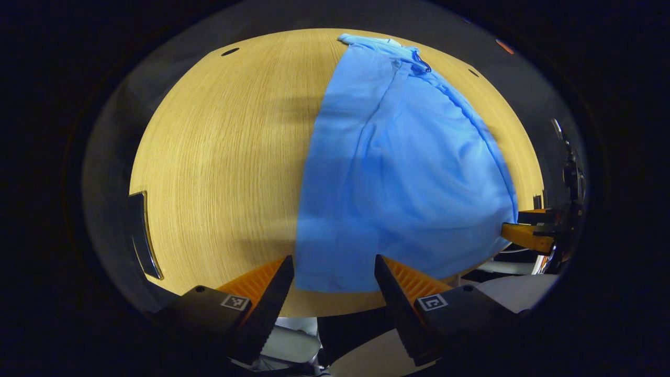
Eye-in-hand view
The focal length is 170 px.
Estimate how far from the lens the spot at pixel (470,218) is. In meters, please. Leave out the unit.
0.19

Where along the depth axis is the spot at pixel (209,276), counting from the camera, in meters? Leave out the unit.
0.14

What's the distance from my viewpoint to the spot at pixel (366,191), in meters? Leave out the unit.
0.18

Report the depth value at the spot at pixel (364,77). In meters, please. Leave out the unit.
0.20

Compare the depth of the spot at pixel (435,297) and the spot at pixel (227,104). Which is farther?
spot at pixel (227,104)

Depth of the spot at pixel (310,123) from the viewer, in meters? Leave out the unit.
0.18

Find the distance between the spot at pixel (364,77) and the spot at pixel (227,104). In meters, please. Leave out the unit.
0.22

